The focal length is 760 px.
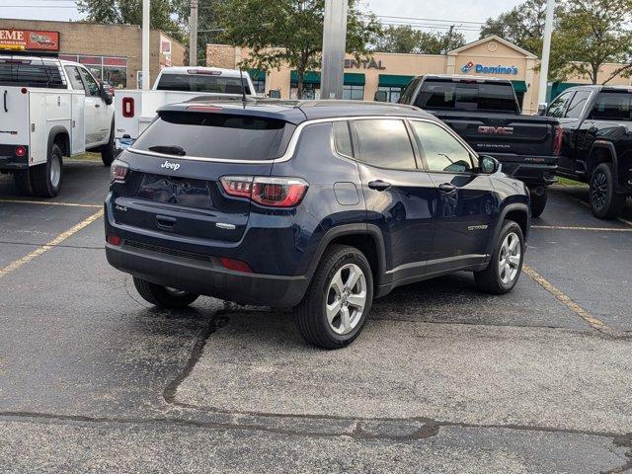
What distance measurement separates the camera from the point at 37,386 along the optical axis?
14.8ft

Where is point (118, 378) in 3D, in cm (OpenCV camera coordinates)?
(-122, 88, 470)

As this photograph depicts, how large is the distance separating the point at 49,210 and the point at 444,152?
634 centimetres

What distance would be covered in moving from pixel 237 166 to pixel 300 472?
2.13 m

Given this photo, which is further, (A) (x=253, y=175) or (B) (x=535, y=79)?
(B) (x=535, y=79)

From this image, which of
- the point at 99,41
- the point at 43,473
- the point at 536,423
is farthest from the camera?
the point at 99,41

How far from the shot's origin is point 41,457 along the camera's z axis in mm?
3656

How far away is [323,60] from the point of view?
13422 millimetres

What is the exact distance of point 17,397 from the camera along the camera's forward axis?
4.36 m

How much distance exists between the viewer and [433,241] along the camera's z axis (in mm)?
6148

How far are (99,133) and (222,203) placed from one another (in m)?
9.98

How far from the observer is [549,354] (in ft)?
18.2

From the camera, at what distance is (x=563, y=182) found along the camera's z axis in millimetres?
16281

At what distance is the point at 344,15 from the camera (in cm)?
1309

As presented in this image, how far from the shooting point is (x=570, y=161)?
1338 centimetres

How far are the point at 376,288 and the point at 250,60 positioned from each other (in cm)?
2443

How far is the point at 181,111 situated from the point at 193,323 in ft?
5.40

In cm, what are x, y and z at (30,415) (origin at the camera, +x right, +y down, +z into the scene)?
(-155, 97, 412)

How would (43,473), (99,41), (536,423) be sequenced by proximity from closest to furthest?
1. (43,473)
2. (536,423)
3. (99,41)

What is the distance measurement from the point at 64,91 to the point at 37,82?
1378 millimetres

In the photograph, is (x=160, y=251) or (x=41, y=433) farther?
(x=160, y=251)

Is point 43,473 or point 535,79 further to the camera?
point 535,79

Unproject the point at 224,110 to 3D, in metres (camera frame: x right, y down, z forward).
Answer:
(-0.64, -0.88, 5.30)
